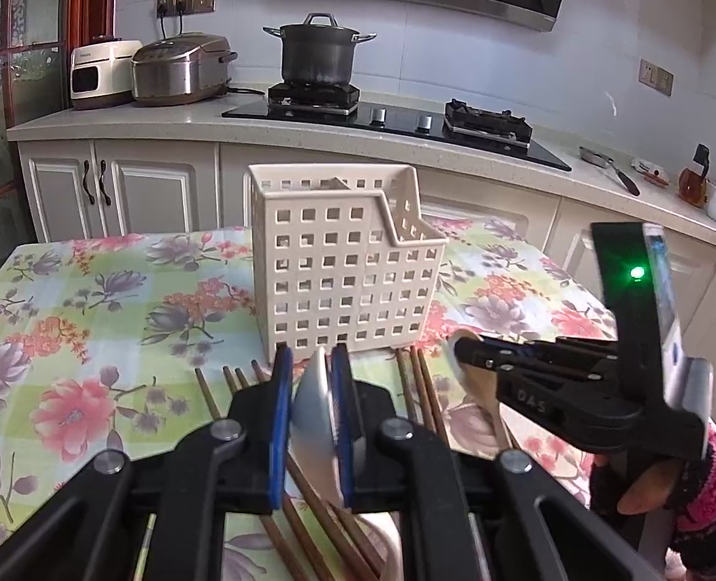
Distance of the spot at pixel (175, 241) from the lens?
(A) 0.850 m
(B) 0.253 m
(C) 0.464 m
C
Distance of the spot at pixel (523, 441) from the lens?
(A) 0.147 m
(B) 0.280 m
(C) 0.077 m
B
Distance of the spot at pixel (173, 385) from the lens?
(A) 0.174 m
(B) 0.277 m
B
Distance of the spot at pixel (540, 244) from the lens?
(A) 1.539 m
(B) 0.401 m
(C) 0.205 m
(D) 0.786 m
D
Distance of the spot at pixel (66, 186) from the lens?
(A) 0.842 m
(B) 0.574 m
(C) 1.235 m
A
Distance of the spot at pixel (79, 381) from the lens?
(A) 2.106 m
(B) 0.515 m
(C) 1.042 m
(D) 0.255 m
D
